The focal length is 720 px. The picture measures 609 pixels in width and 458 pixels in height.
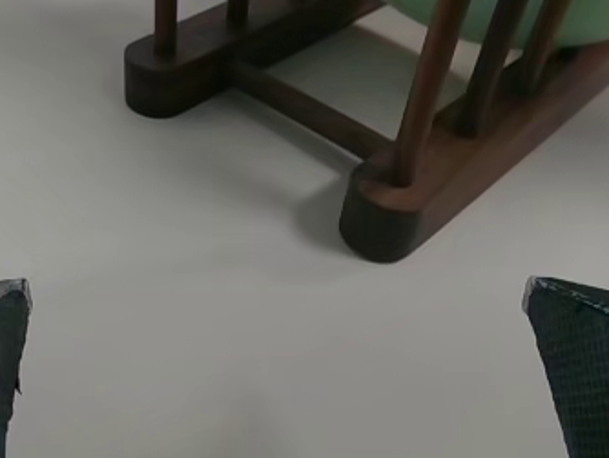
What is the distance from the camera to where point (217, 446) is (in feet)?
0.491

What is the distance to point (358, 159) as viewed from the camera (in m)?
0.243

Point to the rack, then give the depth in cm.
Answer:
(431,166), 21.4 cm

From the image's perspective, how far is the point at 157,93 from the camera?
0.239m

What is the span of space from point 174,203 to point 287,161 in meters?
0.044

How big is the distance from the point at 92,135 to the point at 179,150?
29mm

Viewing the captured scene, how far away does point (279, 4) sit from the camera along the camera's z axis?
0.282 m

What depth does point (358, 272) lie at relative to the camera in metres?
0.203

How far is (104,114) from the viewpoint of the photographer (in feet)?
0.788

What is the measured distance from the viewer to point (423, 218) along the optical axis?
0.669 ft

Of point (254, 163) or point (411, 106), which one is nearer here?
point (411, 106)

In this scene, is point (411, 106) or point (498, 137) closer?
point (411, 106)

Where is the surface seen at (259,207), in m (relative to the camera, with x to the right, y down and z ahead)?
(-0.014, -0.006, 0.217)

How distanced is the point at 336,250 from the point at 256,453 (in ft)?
0.239

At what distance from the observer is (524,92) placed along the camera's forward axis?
0.820 feet

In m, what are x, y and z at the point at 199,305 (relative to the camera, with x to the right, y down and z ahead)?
(-0.027, 0.020, 0.182)
